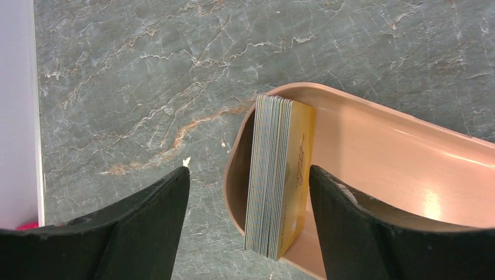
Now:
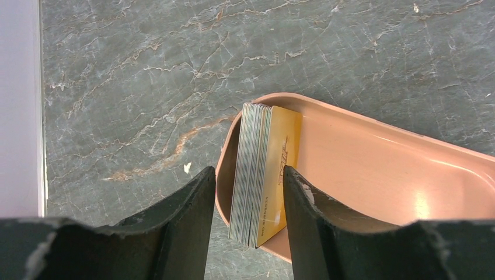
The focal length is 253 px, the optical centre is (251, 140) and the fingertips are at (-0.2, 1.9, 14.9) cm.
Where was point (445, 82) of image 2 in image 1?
[475, 71]
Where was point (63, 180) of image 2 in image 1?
[60, 173]
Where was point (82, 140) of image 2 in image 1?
[78, 132]
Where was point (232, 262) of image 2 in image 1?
[232, 263]
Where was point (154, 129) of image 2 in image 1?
[151, 121]
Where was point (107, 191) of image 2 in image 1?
[104, 185]
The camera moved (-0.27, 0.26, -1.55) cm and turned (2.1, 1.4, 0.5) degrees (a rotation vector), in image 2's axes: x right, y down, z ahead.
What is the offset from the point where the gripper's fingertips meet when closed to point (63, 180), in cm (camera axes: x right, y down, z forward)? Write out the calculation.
Match in image 1: (60, 173)
Lens distortion: small
With the camera's turn undone = (60, 173) rotated by (-2.1, -1.4, -0.5) degrees = (49, 185)
Shift in x = 49 − 63 = -14 px
Pixels from centre = 49 − 251 = -202 px
Depth = (focal length × move right − pixels from centre × move ahead) / shift = (253 × (-0.27) − (-202) × (-1.55)) / (-14) = (-68.31 − 313.1) / (-14) = -381.41 / (-14) = 27.2 cm
Right of the camera ≈ -20.5 cm
Down from the camera ≈ 4.3 cm
Offset = (right, down, depth) − fingertips = (-20.5, 4.3, 27.2) − (-0.2, 1.9, 14.9) = (-20.3, 2.4, 12.3) cm
If I closed now, would that point be between the fingertips? no
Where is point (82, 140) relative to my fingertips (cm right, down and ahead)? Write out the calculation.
Match in image 1: (78, 132)
Lens distortion: small
With the camera's turn undone = (78, 132) rotated by (-2.1, -1.4, -0.5) degrees = (69, 143)
Shift in x = 69 − 82 = -13 px
Pixels from centre = 69 − 251 = -182 px
Depth = (focal length × move right − pixels from centre × move ahead) / shift = (253 × (-0.27) − (-182) × (-1.55)) / (-13) = (-68.31 − 282.1) / (-13) = -350.41 / (-13) = 27.0 cm
Right of the camera ≈ -18.3 cm
Down from the camera ≈ 0.0 cm
Offset = (right, down, depth) − fingertips = (-18.3, 0.0, 27.0) − (-0.2, 1.9, 14.9) = (-18.1, -1.9, 12.1) cm
If I closed now, would that point be between the fingertips? no
